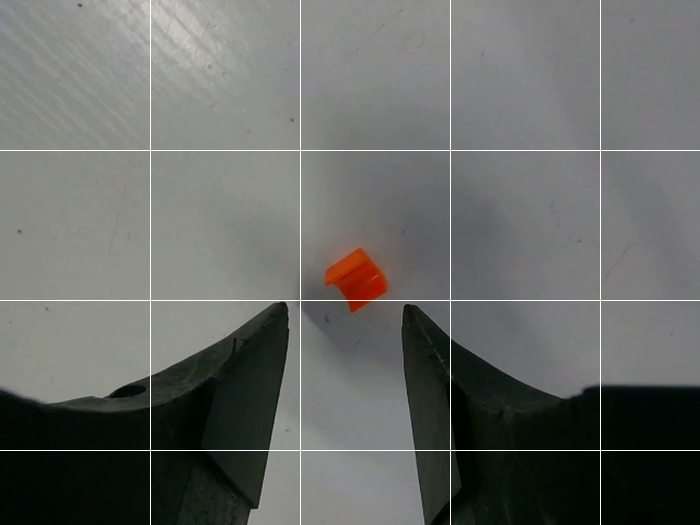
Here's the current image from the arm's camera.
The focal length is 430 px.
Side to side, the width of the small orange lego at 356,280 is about 16 mm.
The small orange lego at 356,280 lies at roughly 152 mm from the camera.
